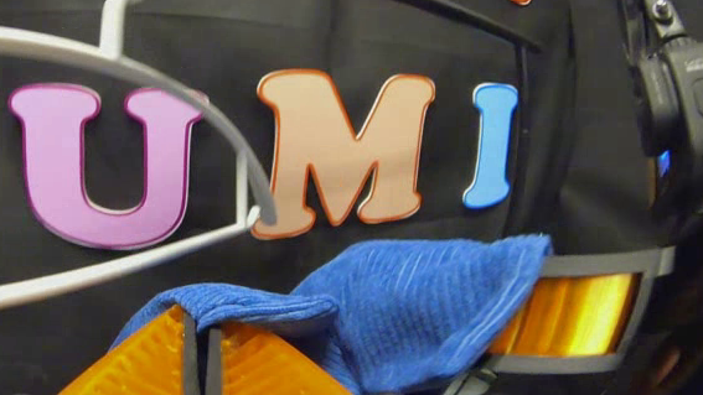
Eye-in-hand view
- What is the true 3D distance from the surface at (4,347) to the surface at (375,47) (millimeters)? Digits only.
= 853
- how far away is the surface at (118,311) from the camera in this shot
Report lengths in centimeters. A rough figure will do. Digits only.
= 52
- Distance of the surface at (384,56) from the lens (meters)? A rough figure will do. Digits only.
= 0.66
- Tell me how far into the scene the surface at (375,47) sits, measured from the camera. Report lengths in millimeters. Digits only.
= 646
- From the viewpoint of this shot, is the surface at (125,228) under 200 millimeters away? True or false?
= False
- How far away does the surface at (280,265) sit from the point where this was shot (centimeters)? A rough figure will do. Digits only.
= 63
